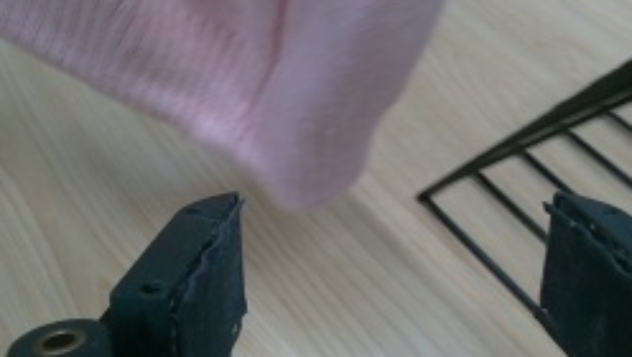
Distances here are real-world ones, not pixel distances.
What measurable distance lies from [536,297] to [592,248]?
0.174m

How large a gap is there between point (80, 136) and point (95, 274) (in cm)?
8.2

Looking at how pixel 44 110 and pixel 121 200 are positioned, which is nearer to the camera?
pixel 121 200

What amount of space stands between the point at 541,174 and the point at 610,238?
0.705ft

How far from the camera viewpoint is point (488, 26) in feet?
1.150

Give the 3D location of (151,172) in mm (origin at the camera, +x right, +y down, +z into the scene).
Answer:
(-80, -3, 277)

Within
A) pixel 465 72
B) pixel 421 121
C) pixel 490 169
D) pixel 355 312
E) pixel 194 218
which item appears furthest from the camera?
pixel 465 72

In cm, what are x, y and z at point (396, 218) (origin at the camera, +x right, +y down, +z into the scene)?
(3.9, 1.9, 26.2)

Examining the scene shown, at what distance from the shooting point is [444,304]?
235mm

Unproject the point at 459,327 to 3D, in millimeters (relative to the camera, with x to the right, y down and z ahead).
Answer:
(61, 63, 229)

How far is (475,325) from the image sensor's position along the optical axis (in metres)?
0.230

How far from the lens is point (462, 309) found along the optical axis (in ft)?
0.769

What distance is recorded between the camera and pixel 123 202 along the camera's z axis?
266 millimetres

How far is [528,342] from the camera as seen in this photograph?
0.738ft

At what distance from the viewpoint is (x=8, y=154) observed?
282 mm

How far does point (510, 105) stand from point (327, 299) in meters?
0.158

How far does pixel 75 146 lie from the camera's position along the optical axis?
0.286m

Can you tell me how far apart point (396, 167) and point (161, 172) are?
0.382ft

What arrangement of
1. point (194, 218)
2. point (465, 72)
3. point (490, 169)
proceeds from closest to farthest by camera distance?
point (194, 218), point (490, 169), point (465, 72)

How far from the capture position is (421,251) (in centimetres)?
25.1

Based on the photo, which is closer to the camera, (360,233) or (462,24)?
(360,233)

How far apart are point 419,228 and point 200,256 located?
0.619 feet
